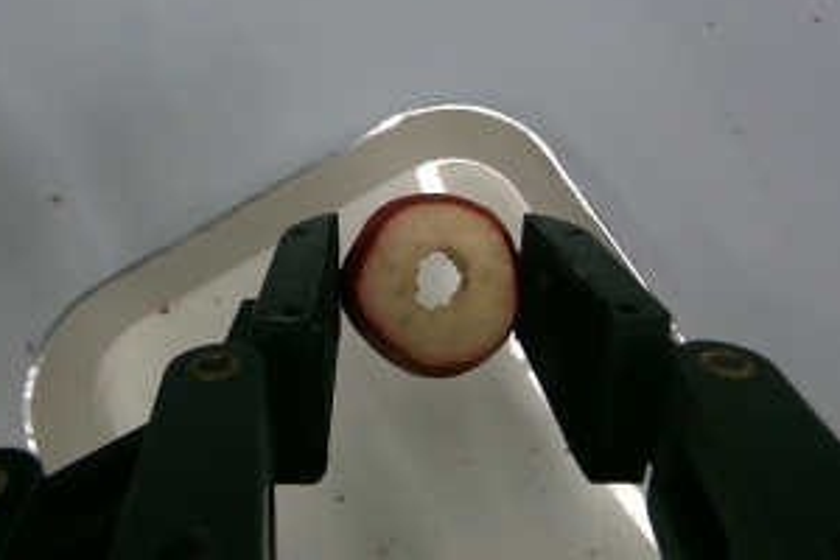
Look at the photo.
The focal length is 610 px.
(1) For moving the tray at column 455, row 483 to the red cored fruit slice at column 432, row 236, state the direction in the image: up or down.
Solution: up
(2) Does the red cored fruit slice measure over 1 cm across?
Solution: Yes
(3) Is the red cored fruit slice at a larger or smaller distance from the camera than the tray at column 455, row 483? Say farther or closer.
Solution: closer
